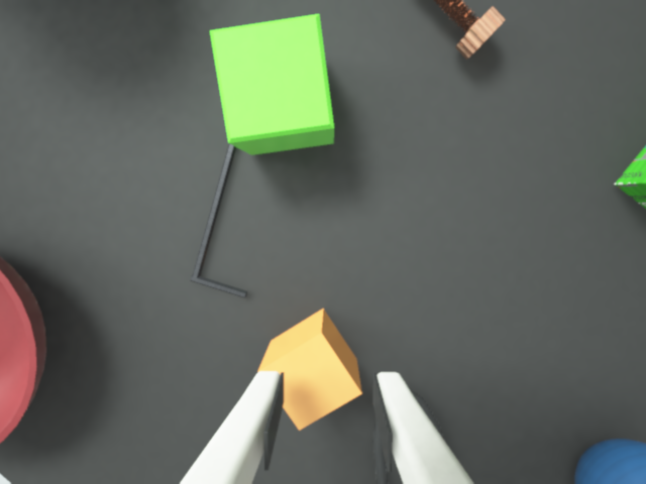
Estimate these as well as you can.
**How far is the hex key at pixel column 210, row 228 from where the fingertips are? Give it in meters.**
0.091 meters

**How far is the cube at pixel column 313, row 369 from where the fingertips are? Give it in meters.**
0.018 meters

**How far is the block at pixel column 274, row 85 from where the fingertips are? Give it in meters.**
0.111 meters

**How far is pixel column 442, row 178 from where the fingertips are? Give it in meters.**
0.106 meters

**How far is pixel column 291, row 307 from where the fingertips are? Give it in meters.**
0.054 meters

